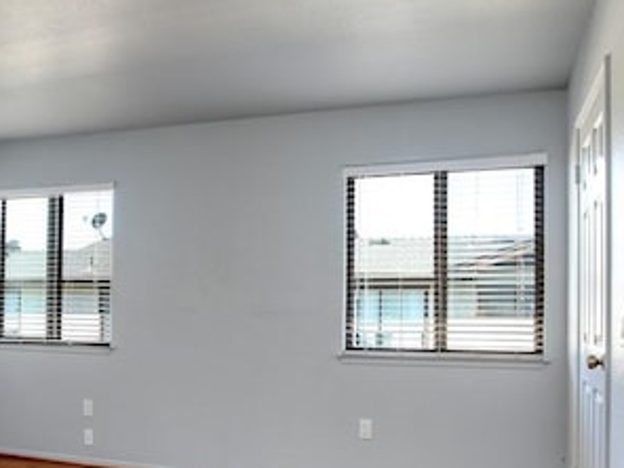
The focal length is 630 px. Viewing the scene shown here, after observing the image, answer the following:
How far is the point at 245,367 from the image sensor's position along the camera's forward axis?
4168mm

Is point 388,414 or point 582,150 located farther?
point 388,414

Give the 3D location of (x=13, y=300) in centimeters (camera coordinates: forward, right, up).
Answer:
(492, -236, -53)

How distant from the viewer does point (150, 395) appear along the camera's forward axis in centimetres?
436

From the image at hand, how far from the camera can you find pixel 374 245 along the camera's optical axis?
4.05 m

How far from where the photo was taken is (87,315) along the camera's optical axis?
184 inches

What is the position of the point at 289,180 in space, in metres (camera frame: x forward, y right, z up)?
(4.22, -0.15, 0.34)

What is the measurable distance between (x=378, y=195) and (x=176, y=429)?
211 centimetres

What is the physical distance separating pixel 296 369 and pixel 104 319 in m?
1.57

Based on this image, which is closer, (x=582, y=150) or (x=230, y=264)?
(x=582, y=150)

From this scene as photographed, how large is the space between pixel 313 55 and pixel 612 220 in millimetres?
1675

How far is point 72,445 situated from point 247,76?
2959 mm

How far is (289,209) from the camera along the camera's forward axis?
4199 millimetres

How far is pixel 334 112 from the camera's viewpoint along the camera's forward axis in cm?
417

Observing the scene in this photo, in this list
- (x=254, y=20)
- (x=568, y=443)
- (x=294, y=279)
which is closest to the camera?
(x=254, y=20)

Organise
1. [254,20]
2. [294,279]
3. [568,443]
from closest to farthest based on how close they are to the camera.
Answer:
[254,20] < [568,443] < [294,279]

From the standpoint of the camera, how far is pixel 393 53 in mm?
3263

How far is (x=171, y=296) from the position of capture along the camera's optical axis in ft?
14.5

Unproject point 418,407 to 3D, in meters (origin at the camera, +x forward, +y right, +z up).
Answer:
(3.79, 0.65, -1.07)

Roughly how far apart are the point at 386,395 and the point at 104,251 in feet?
7.65

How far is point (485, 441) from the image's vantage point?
3664 mm

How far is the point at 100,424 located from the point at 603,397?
136 inches

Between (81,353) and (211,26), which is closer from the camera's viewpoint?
(211,26)
